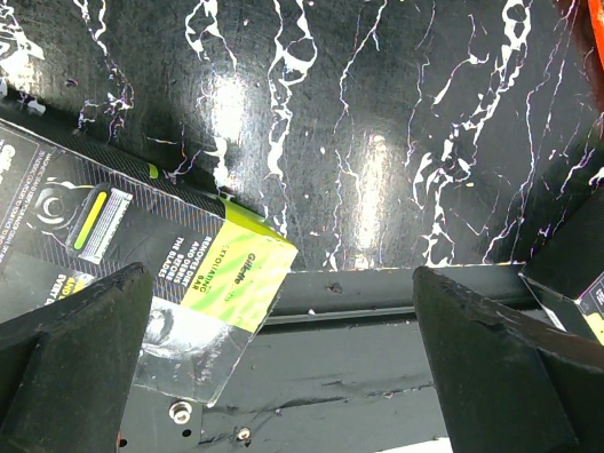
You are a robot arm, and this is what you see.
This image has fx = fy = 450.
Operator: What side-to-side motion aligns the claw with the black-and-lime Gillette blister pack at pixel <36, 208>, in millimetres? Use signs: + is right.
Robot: -103
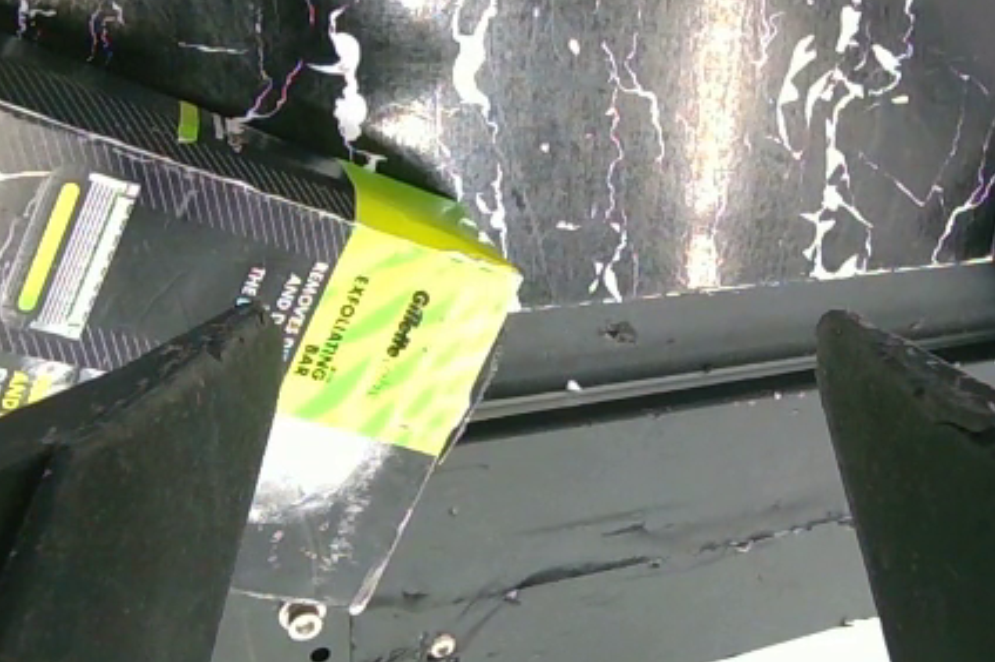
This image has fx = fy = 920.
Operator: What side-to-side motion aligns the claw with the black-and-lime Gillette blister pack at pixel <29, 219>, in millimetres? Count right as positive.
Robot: -101
